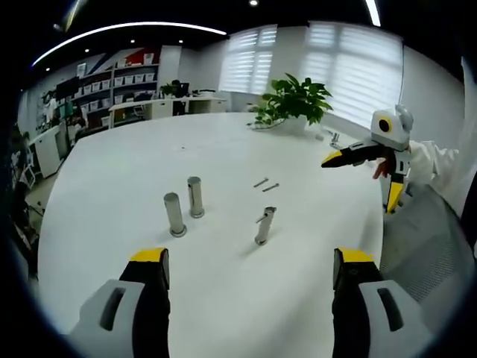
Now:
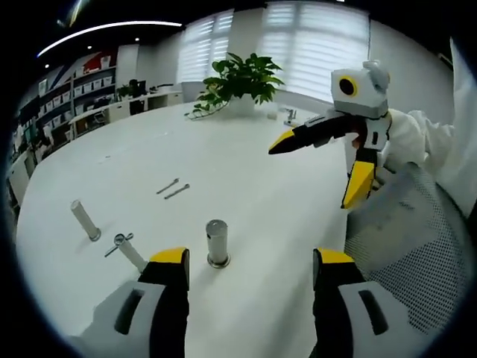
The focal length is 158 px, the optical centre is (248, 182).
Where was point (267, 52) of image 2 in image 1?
[309, 72]
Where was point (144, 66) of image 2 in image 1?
[187, 69]
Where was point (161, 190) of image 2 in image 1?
[254, 184]
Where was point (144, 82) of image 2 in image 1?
[187, 84]
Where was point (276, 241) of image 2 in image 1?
[341, 227]
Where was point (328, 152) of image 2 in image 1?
[366, 174]
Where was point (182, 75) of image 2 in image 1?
[225, 83]
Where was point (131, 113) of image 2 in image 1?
[174, 113]
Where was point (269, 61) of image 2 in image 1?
[322, 87]
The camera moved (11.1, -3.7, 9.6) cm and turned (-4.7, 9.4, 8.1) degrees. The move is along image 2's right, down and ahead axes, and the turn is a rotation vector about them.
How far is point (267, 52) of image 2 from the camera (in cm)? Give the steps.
In image 1: (309, 72)
Lens distortion: too large to triangulate
Estimated depth ≈ 189.2 cm
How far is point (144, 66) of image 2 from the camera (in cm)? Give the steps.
In image 1: (187, 69)
Lens distortion: too large to triangulate
Estimated depth ≈ 323.5 cm
